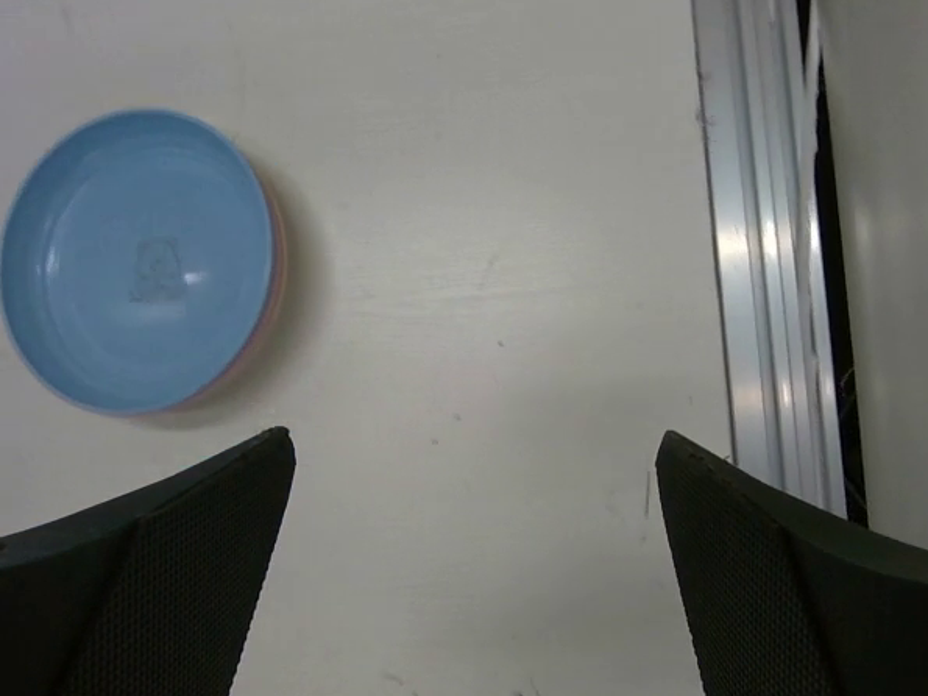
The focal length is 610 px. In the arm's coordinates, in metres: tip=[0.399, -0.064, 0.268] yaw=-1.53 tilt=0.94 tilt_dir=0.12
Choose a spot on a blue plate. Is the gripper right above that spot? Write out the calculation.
Blue plate: at (136, 256)
Where the gripper would land: (531, 420)
Offset right in the picture ≈ -0.275 m
Offset up in the picture ≈ 0.112 m
Picture right, in the arm's axes = (cos(yaw), sin(yaw)) = (cos(-1.53), sin(-1.53)) = (0.041, -0.999)
Picture up, in the arm's axes = (-sin(yaw), cos(yaw)) = (0.999, 0.041)
Move = offset right · picture right + offset up · picture up = -0.275 · (0.041, -0.999) + 0.112 · (0.999, 0.041) = (0.101, 0.279) m
Target = tip + move = (0.399, -0.064) + (0.101, 0.279) = (0.500, 0.215) m
Length of the move = √(0.101² + 0.279²) = 0.297 m
Lined up (within 0.02 m)? 0.297 ≥ 0.02, so no
